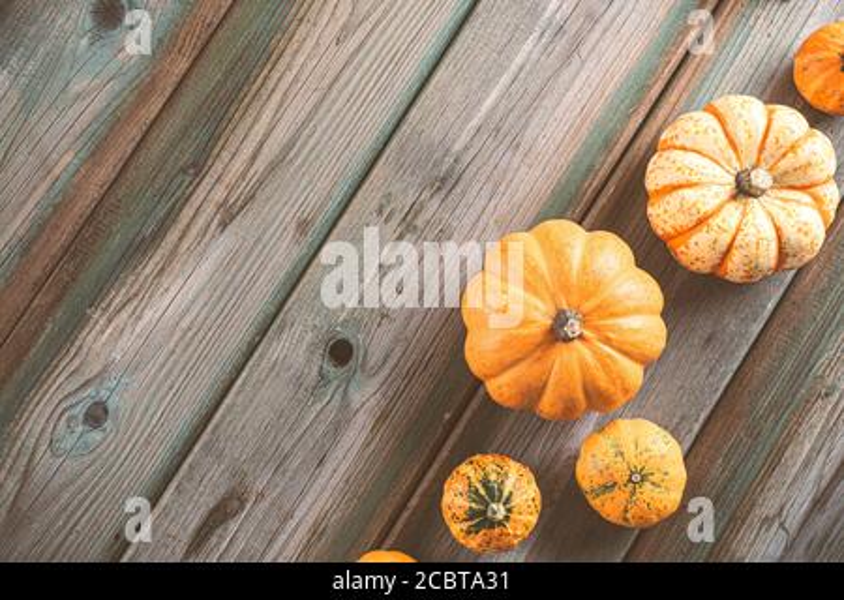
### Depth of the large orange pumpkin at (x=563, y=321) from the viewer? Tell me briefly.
Roughly 30 inches.

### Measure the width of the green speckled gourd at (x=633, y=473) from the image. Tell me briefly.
Looks like 3 inches.

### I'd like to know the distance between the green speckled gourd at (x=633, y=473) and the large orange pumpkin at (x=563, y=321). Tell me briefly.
4 inches

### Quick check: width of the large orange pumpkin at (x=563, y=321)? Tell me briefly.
Looks like 5 inches.

